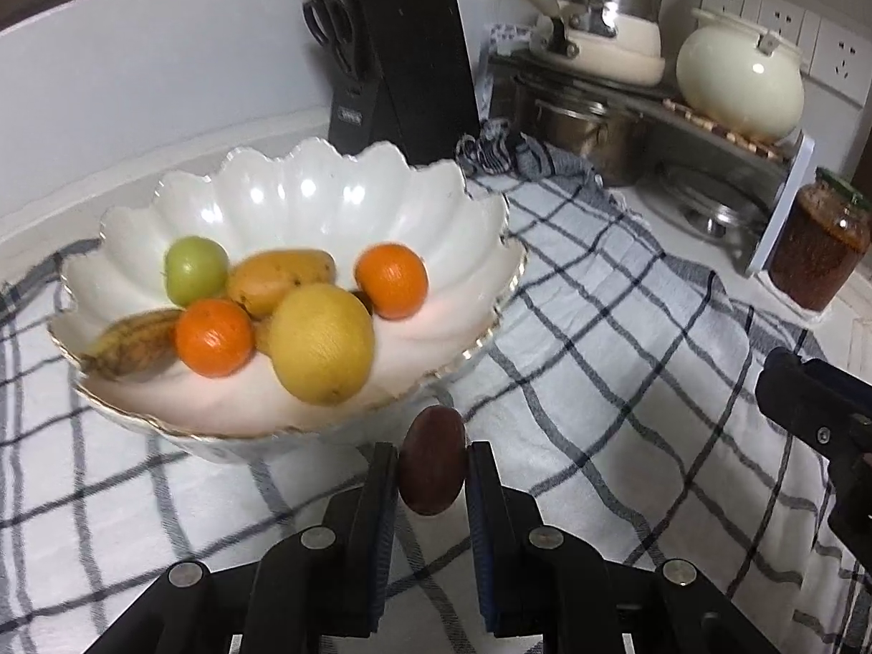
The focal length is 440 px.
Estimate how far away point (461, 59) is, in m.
0.389
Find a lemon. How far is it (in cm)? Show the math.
Position in the image: (322, 346)
Endpoints: (320, 284), (320, 405)
Size in the image = 405 - 284 = 121 px
Physical size ~ 5.9 cm
Distance = focal length * physical size / size in the image = 440 * 5.9 / 121 = 21.5 cm
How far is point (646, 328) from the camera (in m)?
0.302
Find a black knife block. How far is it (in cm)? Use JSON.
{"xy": [413, 100], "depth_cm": 39.3}
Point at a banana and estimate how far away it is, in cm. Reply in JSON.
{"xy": [135, 343], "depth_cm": 18.6}
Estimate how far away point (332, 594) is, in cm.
6.7
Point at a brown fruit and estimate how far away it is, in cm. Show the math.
Position in the image: (433, 453)
Endpoints: (432, 406), (432, 514)
Size in the image = 514 - 406 = 108 px
Physical size ~ 3.1 cm
Distance = focal length * physical size / size in the image = 440 * 3.1 / 108 = 12.6 cm
